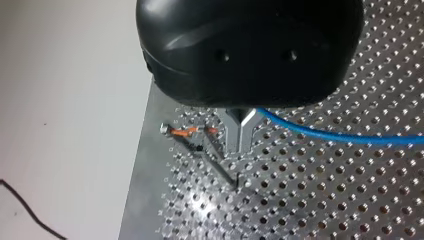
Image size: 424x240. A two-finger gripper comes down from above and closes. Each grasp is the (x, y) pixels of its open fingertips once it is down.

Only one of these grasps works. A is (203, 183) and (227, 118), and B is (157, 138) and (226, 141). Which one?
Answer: B

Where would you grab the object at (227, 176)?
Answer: [[168, 156], [213, 116]]

